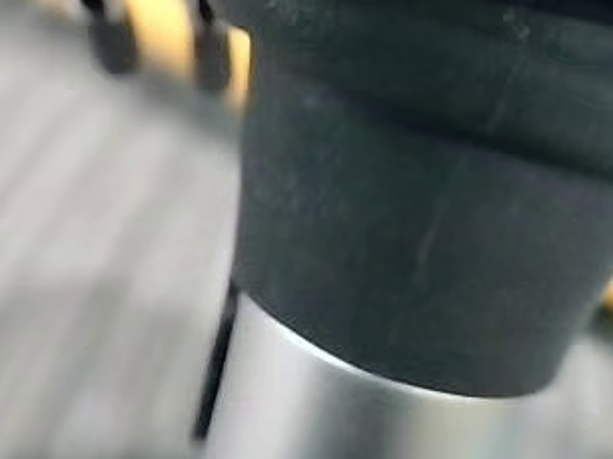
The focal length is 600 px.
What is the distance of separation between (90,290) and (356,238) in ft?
1.75

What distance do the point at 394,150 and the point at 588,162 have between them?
0.02 meters

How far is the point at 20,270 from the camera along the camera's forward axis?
0.54 metres

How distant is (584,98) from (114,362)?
54.6 centimetres

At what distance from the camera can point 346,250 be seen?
0.236ft

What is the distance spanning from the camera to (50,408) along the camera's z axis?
0.51m

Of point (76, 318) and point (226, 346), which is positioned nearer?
point (226, 346)

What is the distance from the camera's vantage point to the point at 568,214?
68 millimetres

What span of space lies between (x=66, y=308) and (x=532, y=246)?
540 millimetres

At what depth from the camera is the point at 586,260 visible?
0.235 feet

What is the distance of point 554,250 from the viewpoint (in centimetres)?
7.0

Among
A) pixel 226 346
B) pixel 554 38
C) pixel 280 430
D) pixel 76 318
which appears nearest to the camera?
pixel 554 38

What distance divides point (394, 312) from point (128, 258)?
0.55m

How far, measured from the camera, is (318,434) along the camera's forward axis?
0.08m

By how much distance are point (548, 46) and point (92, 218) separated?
0.58m

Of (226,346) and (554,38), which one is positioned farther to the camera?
(226,346)

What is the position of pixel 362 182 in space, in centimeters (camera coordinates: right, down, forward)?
(0.6, -0.5, 6.9)

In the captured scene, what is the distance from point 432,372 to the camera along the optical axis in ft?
0.25

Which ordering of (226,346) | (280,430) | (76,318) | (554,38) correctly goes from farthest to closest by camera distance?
(76,318)
(226,346)
(280,430)
(554,38)

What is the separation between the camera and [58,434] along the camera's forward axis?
0.51 meters

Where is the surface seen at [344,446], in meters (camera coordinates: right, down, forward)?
(0.005, 0.027, 0.079)

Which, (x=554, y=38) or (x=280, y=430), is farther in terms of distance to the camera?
(x=280, y=430)

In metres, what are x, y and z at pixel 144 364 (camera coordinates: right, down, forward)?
(-0.152, 0.127, 0.561)
